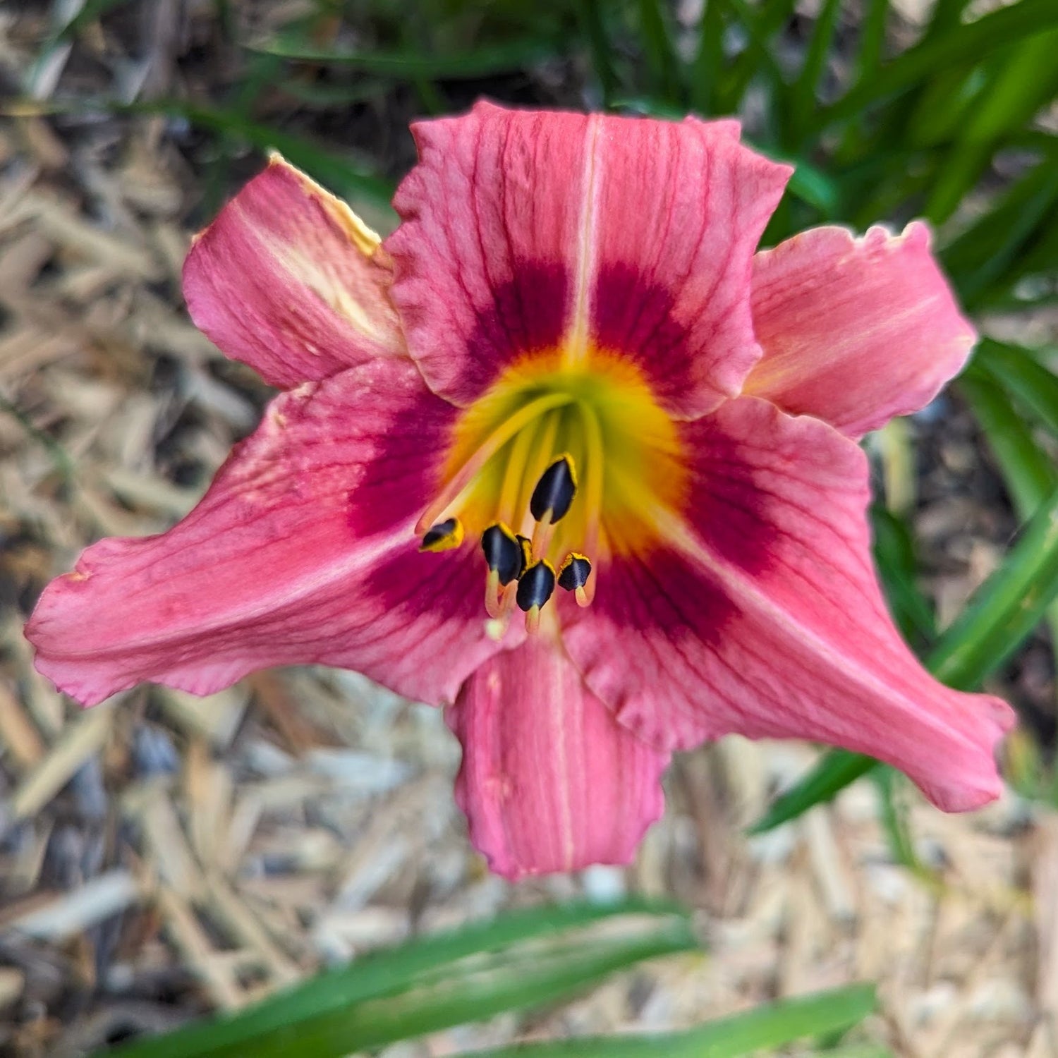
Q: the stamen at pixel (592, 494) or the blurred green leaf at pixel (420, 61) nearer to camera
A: The stamen
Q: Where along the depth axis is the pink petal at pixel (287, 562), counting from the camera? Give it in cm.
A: 17.3 cm
